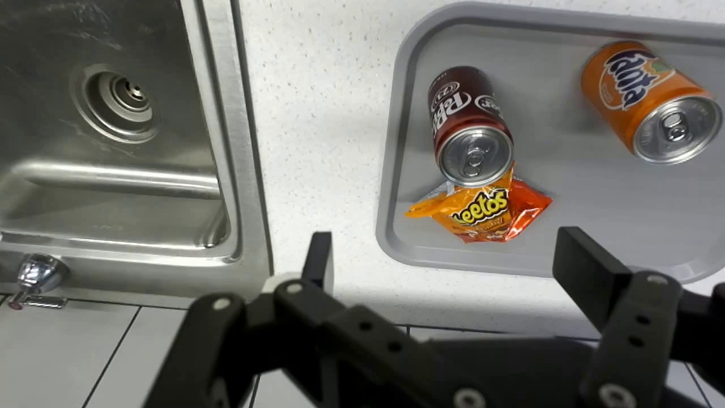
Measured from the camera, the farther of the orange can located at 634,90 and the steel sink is the steel sink.
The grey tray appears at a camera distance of 45.6 cm.
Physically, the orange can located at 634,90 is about 11.3 cm in length.
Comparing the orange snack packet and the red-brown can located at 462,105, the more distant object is the orange snack packet.
